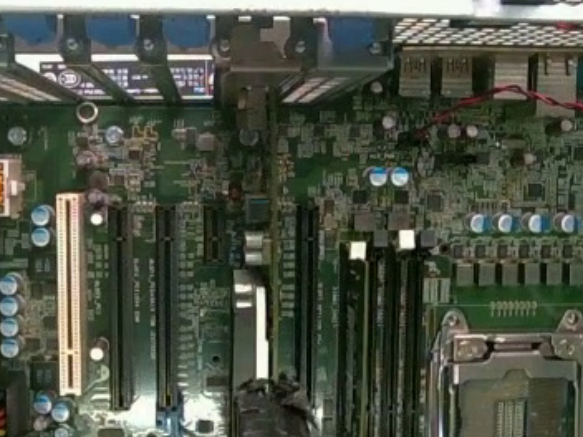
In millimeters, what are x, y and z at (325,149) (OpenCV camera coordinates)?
(15, -30, 290)

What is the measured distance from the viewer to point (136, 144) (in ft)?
0.918

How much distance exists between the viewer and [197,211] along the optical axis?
28.5 cm

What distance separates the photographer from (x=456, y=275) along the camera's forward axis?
29.9cm

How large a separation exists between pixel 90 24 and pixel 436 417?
0.232m

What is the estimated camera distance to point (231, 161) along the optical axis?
0.285m

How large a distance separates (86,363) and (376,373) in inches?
5.07

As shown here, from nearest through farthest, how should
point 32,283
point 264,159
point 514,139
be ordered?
1. point 264,159
2. point 32,283
3. point 514,139

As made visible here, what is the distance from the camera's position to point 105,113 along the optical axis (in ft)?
0.909

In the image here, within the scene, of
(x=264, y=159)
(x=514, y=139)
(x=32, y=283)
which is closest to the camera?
(x=264, y=159)

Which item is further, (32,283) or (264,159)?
(32,283)

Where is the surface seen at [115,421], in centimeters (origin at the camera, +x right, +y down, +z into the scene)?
(-7.9, 9.1, 28.6)

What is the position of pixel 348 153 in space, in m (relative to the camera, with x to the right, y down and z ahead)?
(0.025, -0.029, 0.290)

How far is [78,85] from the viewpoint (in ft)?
0.727

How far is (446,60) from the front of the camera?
0.907 feet

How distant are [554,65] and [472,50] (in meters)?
0.037

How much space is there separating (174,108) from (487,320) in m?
0.170

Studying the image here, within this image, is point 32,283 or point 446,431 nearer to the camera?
point 32,283

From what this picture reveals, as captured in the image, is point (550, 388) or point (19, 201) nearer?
point (19, 201)

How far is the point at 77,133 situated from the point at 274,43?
134mm

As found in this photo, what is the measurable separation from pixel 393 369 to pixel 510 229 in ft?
0.270

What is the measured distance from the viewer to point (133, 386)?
286mm

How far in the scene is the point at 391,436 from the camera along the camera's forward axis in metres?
0.301
